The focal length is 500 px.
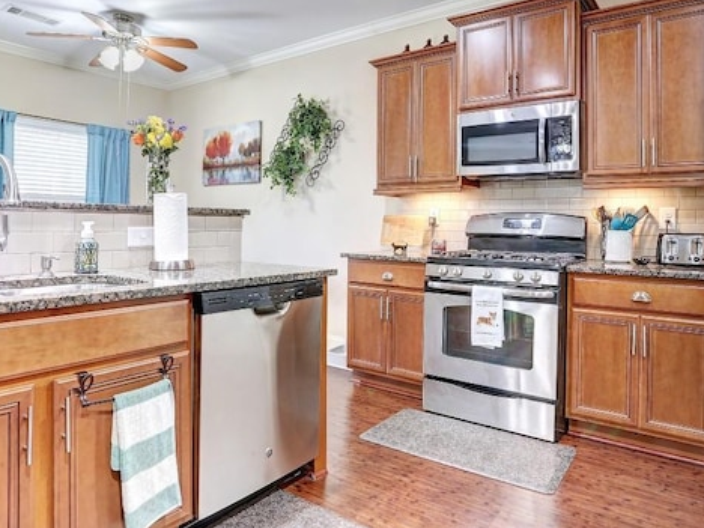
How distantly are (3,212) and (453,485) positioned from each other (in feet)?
7.02

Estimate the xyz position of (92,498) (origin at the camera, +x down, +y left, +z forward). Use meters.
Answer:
(0.70, 0.78, 1.56)

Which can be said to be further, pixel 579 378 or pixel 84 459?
pixel 579 378

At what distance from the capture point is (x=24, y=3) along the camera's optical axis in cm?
392

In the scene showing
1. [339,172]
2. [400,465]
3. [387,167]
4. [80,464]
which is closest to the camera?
[80,464]

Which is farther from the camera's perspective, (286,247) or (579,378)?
(286,247)

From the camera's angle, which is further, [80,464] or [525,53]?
[525,53]

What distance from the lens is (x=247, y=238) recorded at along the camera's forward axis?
5.26 m

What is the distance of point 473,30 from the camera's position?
10.5 ft

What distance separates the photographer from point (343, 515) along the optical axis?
207 centimetres

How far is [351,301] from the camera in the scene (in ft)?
12.2

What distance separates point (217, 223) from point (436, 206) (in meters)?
1.85

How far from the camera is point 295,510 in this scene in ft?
6.87

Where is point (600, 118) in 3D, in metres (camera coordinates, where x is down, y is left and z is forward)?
(-0.85, -1.45, 2.85)

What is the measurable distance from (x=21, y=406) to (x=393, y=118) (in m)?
3.00

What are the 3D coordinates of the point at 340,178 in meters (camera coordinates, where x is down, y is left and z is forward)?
(-0.76, 0.09, 4.43)

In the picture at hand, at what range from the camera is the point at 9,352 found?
1.36 meters

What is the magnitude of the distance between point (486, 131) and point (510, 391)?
1617mm

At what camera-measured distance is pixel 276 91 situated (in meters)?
4.95

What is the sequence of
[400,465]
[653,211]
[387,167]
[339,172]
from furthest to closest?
[339,172]
[387,167]
[653,211]
[400,465]

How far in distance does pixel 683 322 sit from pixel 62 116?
5651 mm

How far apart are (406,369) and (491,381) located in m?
0.65

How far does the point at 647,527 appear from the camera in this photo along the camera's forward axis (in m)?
1.95
